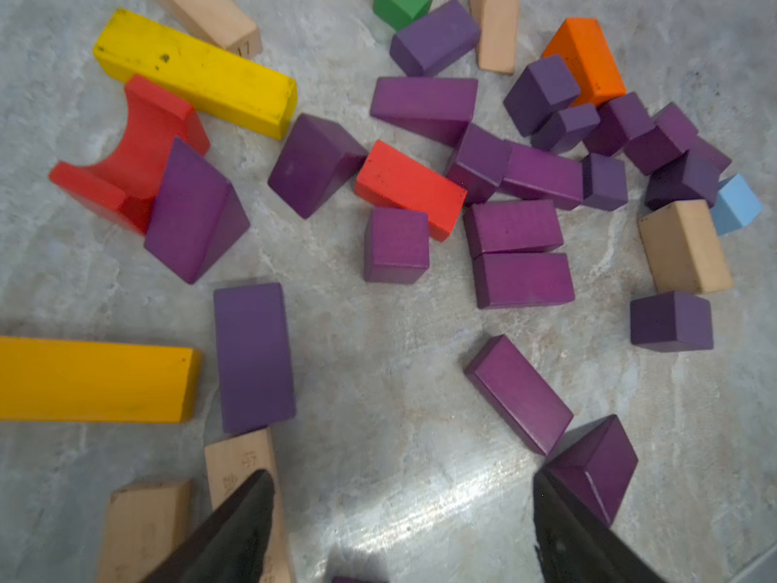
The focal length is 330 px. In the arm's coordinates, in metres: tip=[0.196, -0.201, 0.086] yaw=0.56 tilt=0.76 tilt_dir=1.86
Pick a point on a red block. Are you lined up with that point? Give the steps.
Red block: at (115, 187)
Going straight down, the gripper lands at: (368, 441)
Error right in the image ≈ -0.112 m
Error up in the image ≈ 0.100 m
Image right, in the arm's axes = (cos(yaw), sin(yaw)) = (cos(0.56), sin(0.56)) = (0.847, 0.531)
Image up, in the arm's axes = (-sin(yaw), cos(yaw)) = (-0.531, 0.847)
Move = error right × image right + error up × image up = -0.112 × (0.847, 0.531) + 0.100 × (-0.531, 0.847) = (-0.148, 0.025) m
Goal = tip + move = (0.196, -0.201) + (-0.148, 0.025) = (0.048, -0.176) m
Distance to move = √((-0.148)² + 0.025²) = 0.150 m
Lined up (within 0.02 m)? 0.150 ≥ 0.02, so no
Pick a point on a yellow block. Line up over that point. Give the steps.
Yellow block: at (144, 381)
Going straight down, the gripper lands at: (368, 441)
Error right in the image ≈ -0.096 m
Error up in the image ≈ 0.027 m
Image right, in the arm's axes = (cos(yaw), sin(yaw)) = (cos(0.56), sin(0.56)) = (0.847, 0.531)
Image up, in the arm's axes = (-sin(yaw), cos(yaw)) = (-0.531, 0.847)
Move = error right × image right + error up × image up = -0.096 × (0.847, 0.531) + 0.027 × (-0.531, 0.847) = (-0.096, -0.028) m
Goal = tip + move = (0.196, -0.201) + (-0.096, -0.028) = (0.100, -0.229) m
Distance to move = √((-0.096)² + (-0.028)²) = 0.100 m
Lined up before the move (within 0.02 m)? 0.100 ≥ 0.02, so no
